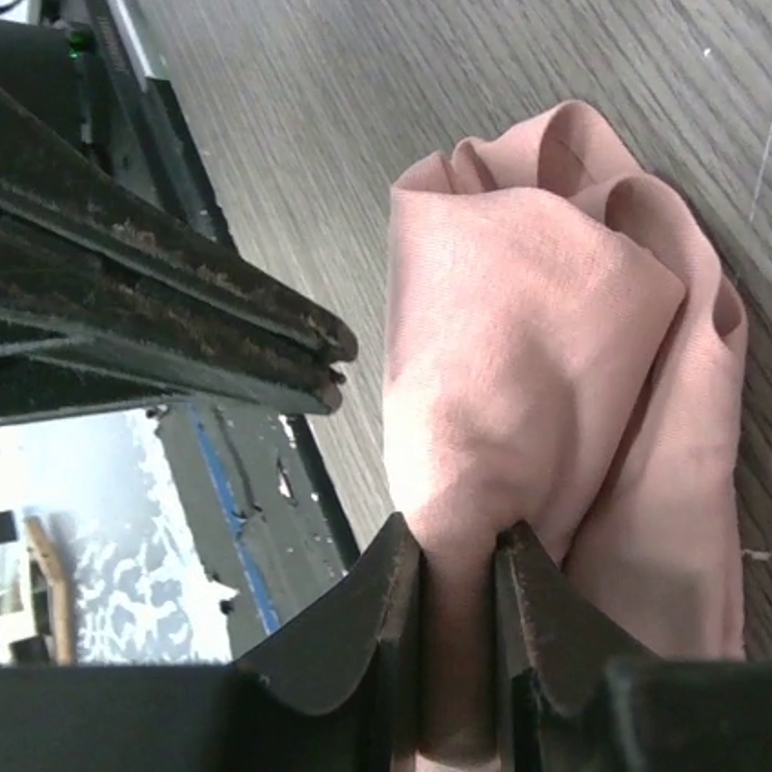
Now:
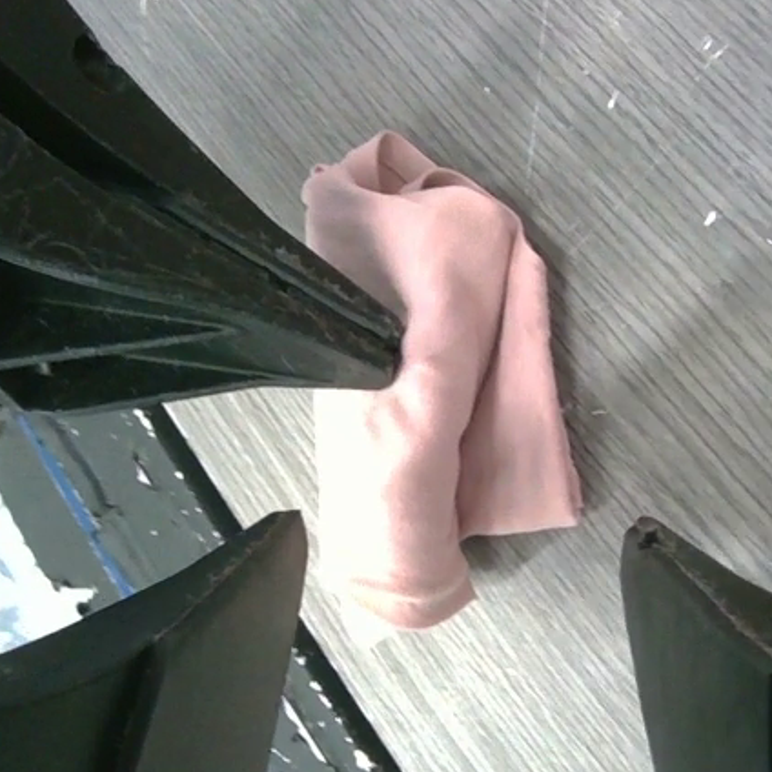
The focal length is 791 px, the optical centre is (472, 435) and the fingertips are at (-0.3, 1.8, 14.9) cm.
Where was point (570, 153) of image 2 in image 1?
out of view
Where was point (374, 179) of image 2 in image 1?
[528, 174]
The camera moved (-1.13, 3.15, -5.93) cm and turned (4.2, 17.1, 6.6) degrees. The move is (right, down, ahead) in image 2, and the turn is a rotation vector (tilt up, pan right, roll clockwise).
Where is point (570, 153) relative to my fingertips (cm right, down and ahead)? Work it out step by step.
Match in image 1: out of view, so can't triangulate
Depth ≈ 18.0 cm
Right of the camera = (x − centre x) × depth / focal length = (570 − 472) × 18.0 / 791 = 2.2 cm
Down from the camera = (y − centre y) × depth / focal length = (153 − 435) × 18.0 / 791 = -6.4 cm
Offset = (right, down, depth) − fingertips = (2.2, -6.4, 18.0) − (-0.3, 1.8, 14.9) = (2.5, -8.2, 3.1) cm
Between the fingers? no
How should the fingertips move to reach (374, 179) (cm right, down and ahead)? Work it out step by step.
Match in image 1: (528, 174)
Lens distortion: small
Without the rotation = (528, 174) rotated by (-4.2, -17.1, -6.6) degrees = (263, 240)
Shift in x = 263 − 374 = -111 px
Pixels from centre = 263 − 472 = -209 px
Depth = (focal length × move right − pixels from centre × move ahead) / shift = (791 × (-1.13) − (-209) × (-5.93)) / (-111) = (-893.83 − 1239.37) / (-111) = -2133.2 / (-111) = 19.2 cm
Right of the camera = (x − centre x) × depth / focal length = (374 − 472) × 19.2 / 791 = -2.4 cm
Down from the camera = (y − centre y) × depth / focal length = (179 − 435) × 19.2 / 791 = -6.2 cm
Offset = (right, down, depth) − fingertips = (-2.4, -6.2, 19.2) − (-0.3, 1.8, 14.9) = (-2.1, -8.0, 4.3) cm
Between the fingers? no
